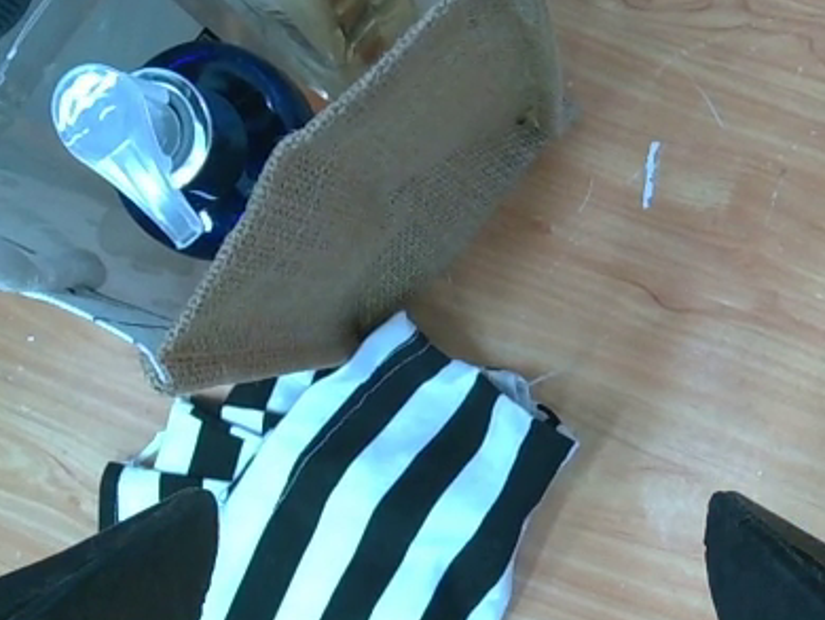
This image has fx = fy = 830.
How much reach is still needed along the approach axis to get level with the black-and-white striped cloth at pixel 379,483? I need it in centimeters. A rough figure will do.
Roughly 11 cm ahead of the tips.
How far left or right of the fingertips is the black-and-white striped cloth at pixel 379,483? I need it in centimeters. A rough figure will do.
For the black-and-white striped cloth at pixel 379,483: 4 cm to the left.
